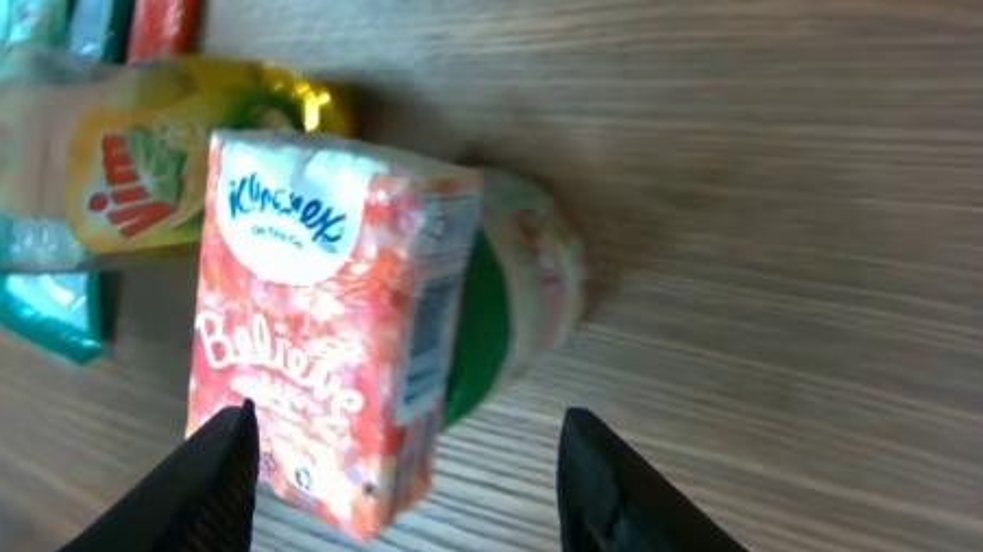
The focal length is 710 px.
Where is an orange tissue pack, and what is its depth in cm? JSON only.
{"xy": [330, 326], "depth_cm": 13.4}
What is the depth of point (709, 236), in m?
0.20
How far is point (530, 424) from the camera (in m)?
0.23
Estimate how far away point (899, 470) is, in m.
0.18
